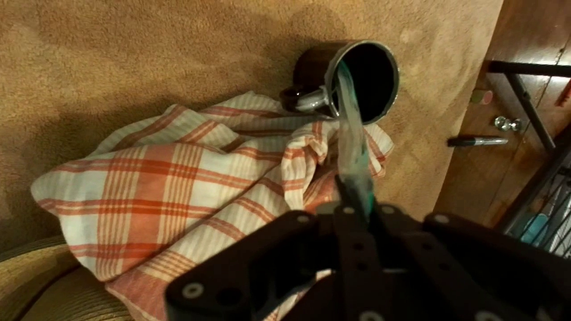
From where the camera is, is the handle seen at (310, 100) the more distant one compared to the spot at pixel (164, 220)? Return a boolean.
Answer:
True
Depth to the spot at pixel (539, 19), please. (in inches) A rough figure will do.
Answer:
Around 19 inches.
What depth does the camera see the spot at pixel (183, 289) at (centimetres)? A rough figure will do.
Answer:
9 centimetres, roughly.
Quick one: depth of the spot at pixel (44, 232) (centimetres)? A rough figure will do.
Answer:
Its depth is about 29 centimetres.
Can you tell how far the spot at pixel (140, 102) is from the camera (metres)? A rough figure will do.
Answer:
Somewhere near 0.29 metres.
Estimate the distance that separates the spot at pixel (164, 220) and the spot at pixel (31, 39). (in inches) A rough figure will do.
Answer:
Straight line: 7 inches.
